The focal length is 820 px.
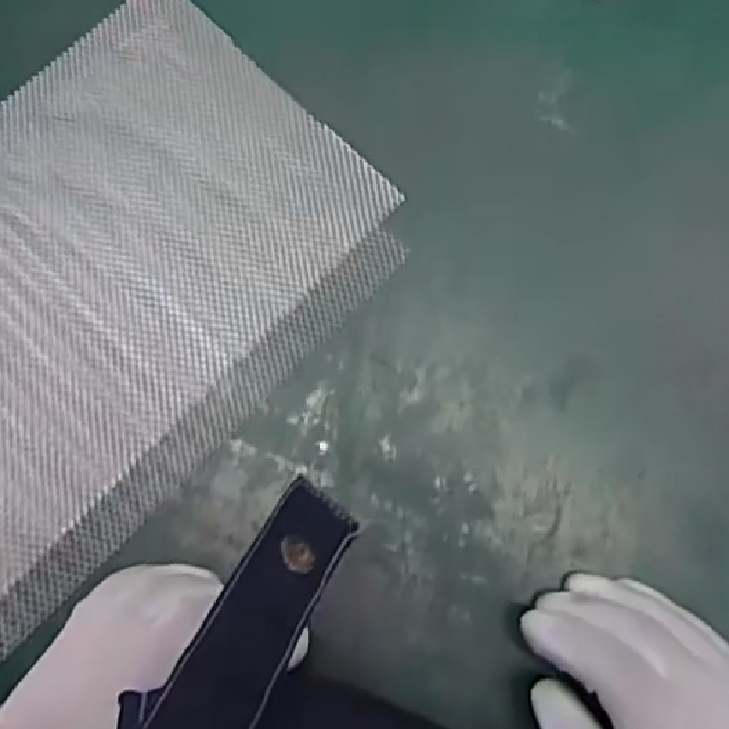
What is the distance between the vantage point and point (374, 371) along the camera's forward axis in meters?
0.422

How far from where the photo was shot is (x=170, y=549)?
0.411 metres

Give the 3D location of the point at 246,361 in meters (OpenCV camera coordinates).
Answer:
(-0.059, -0.005, 0.420)

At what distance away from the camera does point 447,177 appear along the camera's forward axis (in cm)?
43.4

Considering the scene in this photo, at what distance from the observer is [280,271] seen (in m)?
0.425

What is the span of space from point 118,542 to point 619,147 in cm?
32.5

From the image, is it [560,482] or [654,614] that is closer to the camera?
[654,614]

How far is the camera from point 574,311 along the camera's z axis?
0.428m

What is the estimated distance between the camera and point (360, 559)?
40.9cm

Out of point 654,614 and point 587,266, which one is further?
point 587,266

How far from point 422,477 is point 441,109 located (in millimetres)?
197

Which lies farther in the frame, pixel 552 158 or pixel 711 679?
pixel 552 158

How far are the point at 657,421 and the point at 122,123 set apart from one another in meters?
0.317

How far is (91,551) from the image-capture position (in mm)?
409

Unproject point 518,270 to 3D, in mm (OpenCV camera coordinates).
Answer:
(81, -52, 431)

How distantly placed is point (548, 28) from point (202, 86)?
0.660 ft

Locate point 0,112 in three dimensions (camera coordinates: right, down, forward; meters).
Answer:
(-0.197, -0.137, 0.429)

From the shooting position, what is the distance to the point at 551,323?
1.403 ft

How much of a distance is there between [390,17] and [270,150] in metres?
0.109

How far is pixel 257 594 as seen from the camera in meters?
0.282

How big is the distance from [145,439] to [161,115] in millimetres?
170
